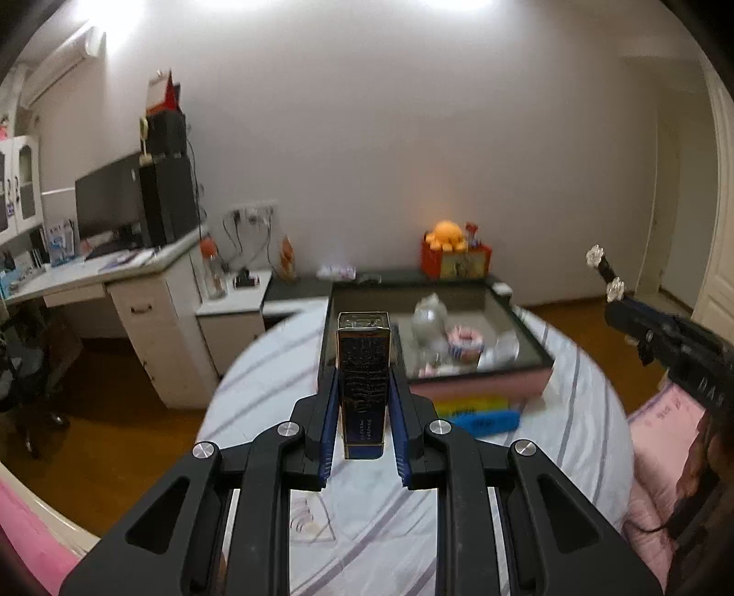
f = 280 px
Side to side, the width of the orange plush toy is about 0.2 m.
